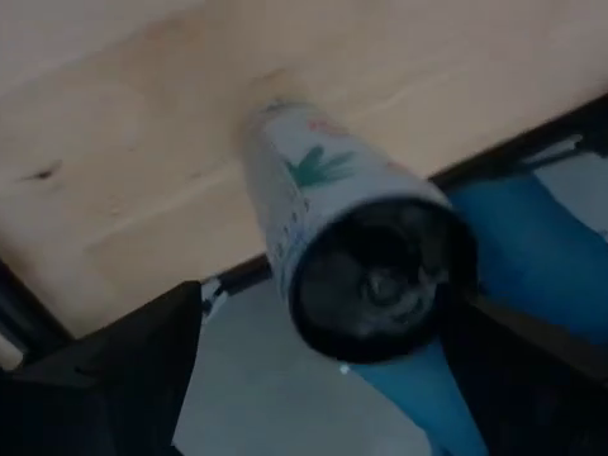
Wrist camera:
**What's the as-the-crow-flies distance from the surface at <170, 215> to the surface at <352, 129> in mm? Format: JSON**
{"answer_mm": 130}

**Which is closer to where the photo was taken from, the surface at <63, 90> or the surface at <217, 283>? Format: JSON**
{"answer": "surface at <63, 90>"}

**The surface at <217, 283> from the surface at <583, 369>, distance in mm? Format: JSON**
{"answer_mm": 251}

